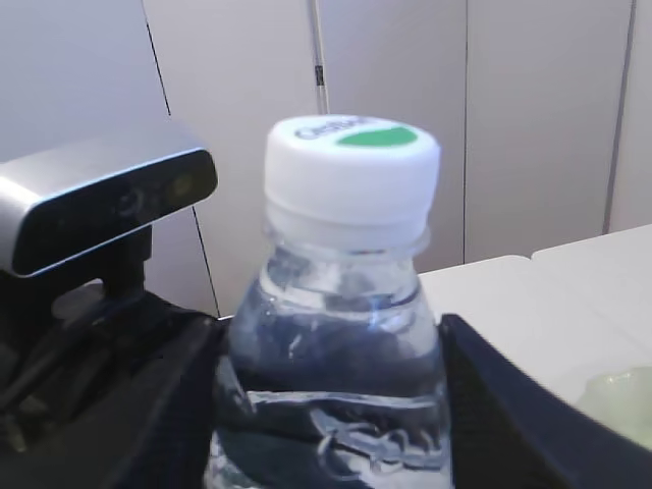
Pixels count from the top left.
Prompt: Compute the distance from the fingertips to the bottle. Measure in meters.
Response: 0.025m

